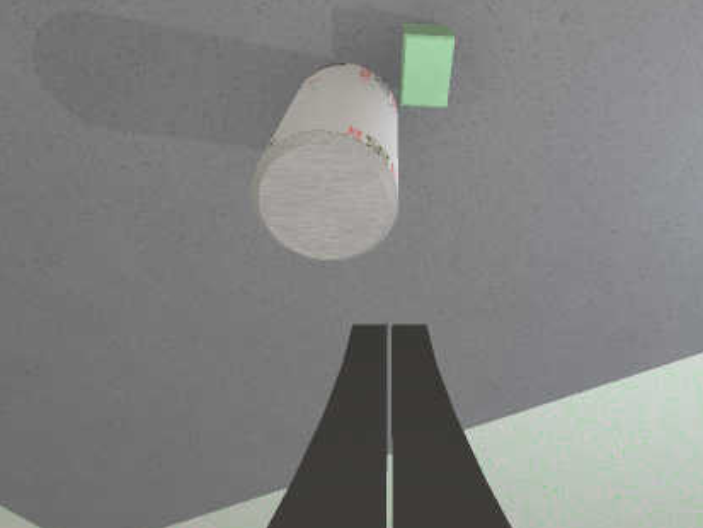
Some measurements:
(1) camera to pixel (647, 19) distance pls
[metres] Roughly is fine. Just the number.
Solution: 0.27
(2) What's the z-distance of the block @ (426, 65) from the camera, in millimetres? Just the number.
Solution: 258
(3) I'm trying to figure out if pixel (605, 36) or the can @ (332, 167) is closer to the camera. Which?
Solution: can @ (332, 167)
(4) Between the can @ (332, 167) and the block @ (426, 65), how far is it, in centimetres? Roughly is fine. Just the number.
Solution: 10
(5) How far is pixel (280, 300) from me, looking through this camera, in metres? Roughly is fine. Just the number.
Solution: 0.41
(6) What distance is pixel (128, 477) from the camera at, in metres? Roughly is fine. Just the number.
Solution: 0.59
